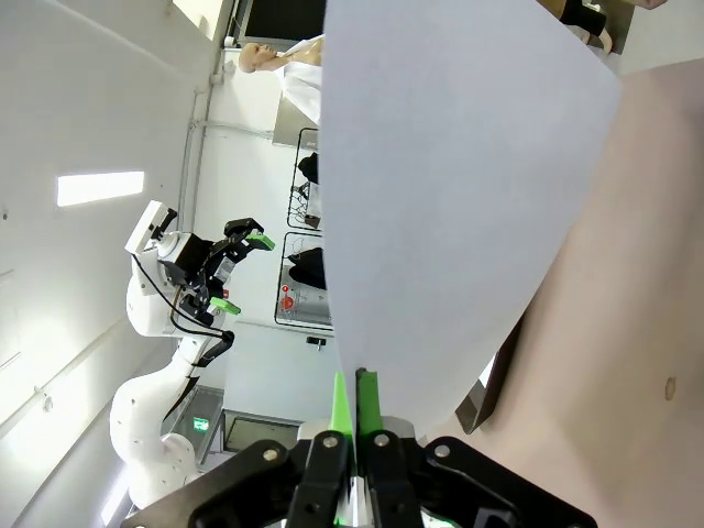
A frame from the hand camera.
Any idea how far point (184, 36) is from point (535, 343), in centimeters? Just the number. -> 394.8
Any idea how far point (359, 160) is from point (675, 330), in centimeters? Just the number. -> 25.5
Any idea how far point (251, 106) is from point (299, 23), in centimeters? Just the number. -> 111.8
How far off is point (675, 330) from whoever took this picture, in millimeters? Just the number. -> 209
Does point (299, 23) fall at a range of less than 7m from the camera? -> Yes.
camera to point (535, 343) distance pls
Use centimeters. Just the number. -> 40.4
